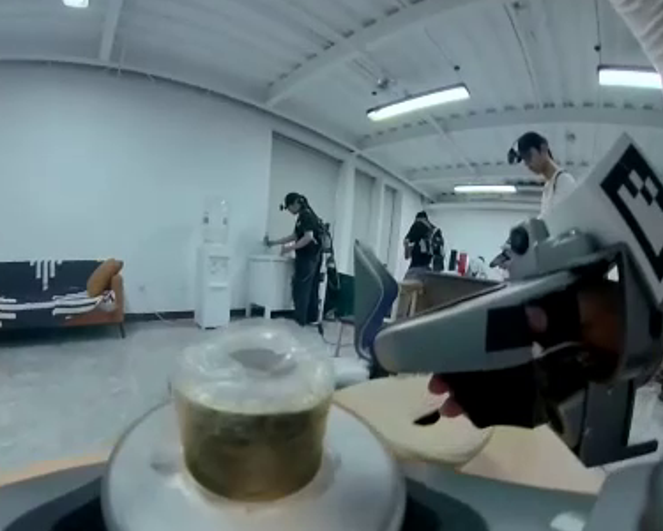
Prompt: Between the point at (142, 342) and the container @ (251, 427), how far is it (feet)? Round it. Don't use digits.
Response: Eight feet.

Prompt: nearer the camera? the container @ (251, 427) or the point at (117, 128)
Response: The container @ (251, 427).

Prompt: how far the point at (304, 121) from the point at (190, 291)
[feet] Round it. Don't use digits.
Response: Nine feet.

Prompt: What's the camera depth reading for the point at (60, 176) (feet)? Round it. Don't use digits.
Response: Six feet.

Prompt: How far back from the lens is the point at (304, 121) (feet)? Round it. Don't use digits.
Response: Thirteen feet.

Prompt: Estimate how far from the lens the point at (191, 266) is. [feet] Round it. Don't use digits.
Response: Nine feet.

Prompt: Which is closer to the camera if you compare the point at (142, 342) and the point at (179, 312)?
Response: The point at (142, 342).

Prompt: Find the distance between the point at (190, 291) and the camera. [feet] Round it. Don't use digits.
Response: Nine feet.

